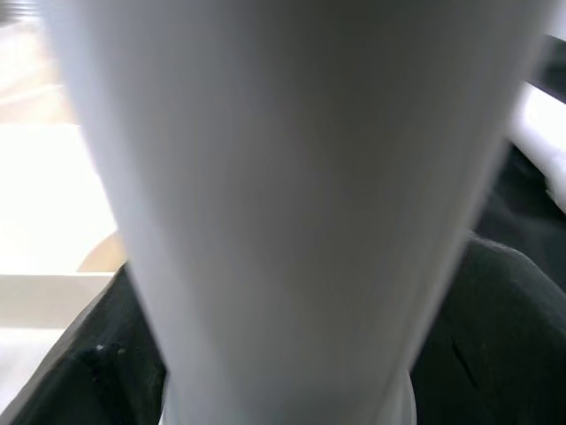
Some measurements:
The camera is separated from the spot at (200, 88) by 0.045 metres.
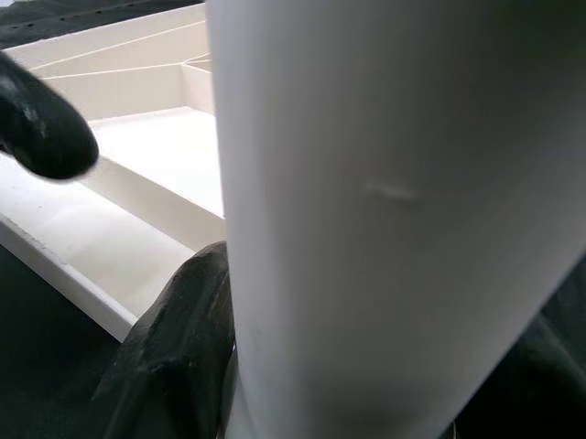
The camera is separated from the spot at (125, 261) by 0.172 metres.
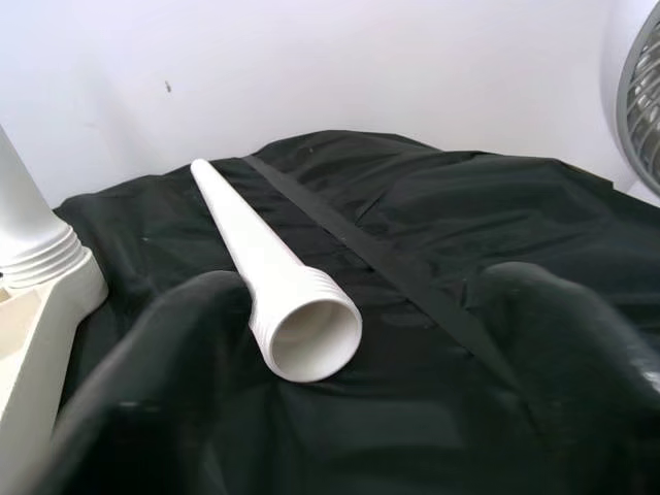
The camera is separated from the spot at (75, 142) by 0.488 metres.
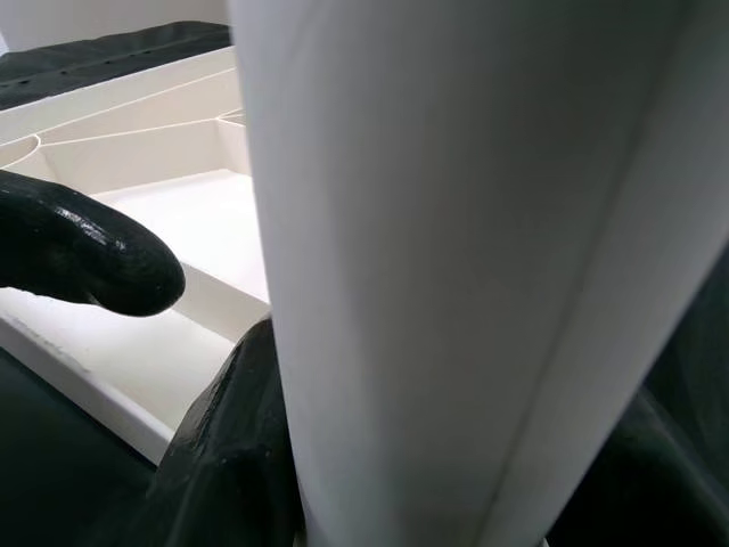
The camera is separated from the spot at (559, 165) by 0.044 metres.
